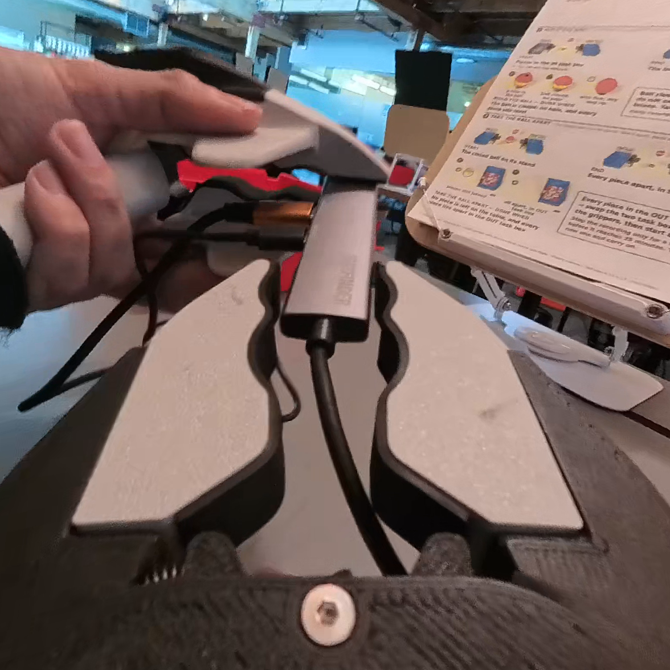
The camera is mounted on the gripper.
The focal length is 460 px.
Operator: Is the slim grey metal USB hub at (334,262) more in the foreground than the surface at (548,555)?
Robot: No
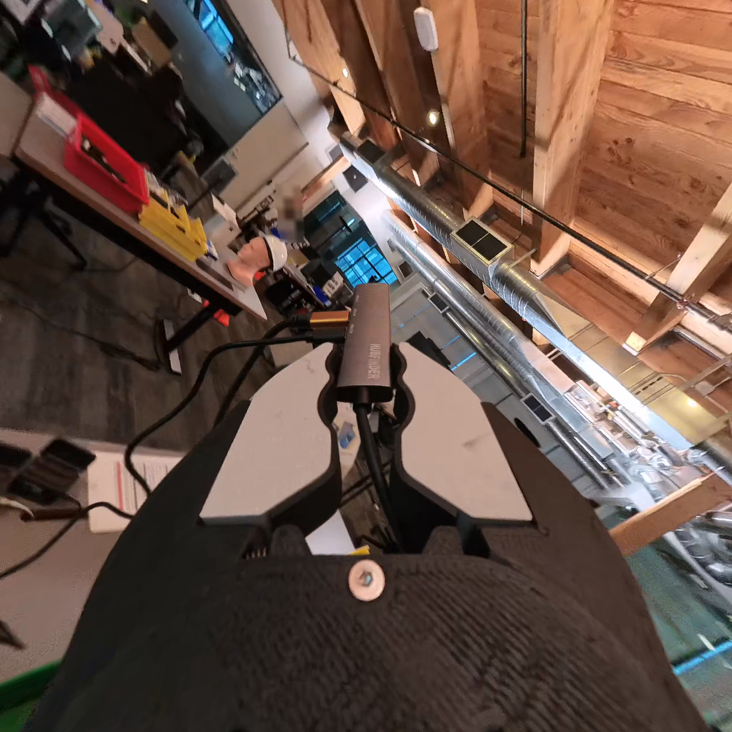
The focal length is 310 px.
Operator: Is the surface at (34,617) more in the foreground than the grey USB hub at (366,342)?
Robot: No
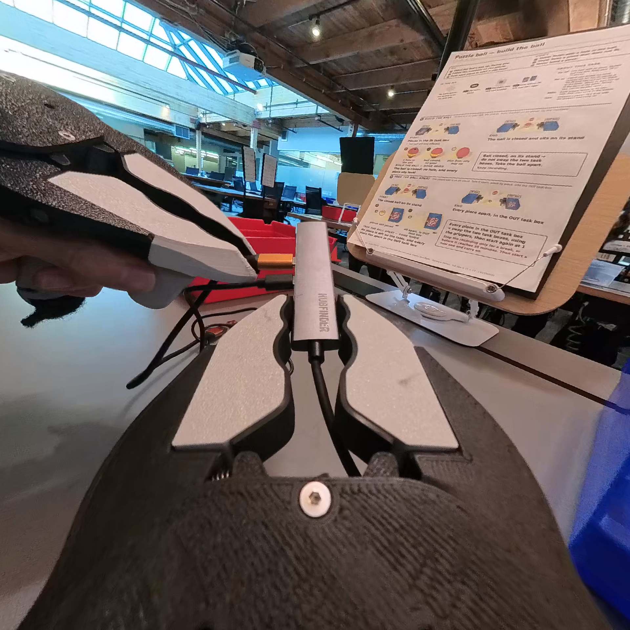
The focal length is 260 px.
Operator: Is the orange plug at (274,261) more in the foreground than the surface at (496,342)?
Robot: Yes
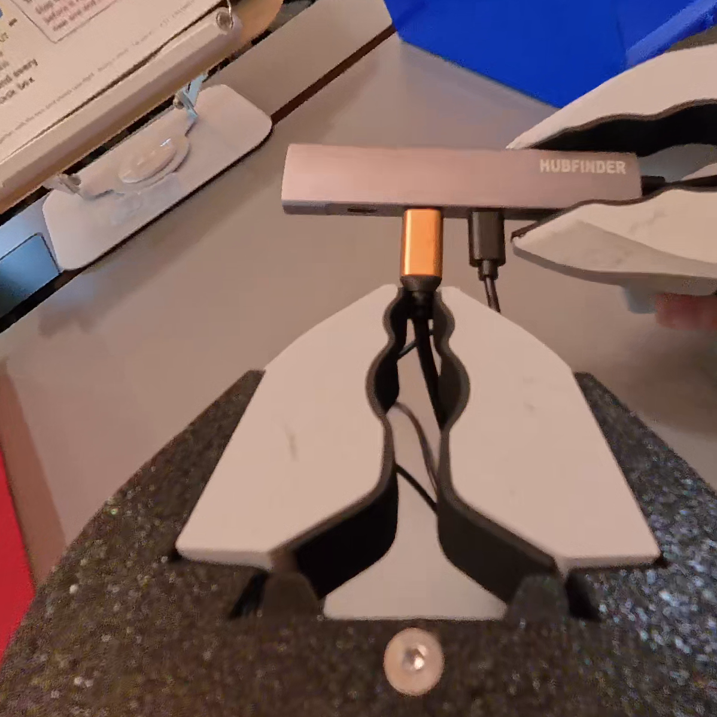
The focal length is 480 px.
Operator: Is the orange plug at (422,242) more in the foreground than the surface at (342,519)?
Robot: No
